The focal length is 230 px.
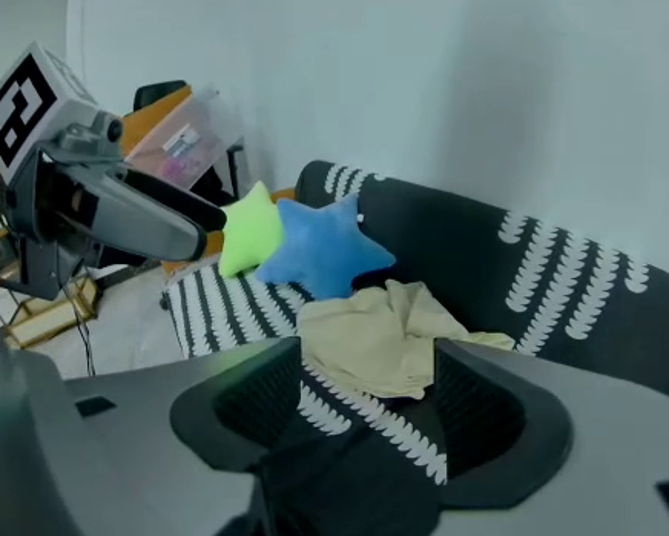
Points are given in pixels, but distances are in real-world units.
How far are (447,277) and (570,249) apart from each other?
267 millimetres

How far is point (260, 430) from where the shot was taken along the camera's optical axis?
8.0 centimetres

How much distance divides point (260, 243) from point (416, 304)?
0.453m

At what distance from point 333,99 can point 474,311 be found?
2.488ft

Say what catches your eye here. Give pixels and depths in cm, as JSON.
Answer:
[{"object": "shorts", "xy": [387, 340], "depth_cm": 48.0}]

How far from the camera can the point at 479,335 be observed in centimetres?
44.9

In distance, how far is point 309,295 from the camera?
63.5 centimetres

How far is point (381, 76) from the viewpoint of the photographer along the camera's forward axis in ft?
1.551

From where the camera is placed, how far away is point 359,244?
1.938 ft

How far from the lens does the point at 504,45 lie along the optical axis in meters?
0.234

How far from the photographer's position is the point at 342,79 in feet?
1.882

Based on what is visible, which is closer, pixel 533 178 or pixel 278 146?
pixel 533 178

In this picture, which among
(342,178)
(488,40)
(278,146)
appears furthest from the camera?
(278,146)

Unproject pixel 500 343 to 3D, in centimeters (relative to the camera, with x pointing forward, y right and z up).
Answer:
(41.1, 33.8, -17.1)

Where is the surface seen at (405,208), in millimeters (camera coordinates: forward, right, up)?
(558, 182, 151)

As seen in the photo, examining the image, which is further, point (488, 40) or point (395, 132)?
point (395, 132)

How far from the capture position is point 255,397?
7.6 cm

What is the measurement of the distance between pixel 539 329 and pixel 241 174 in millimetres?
1586
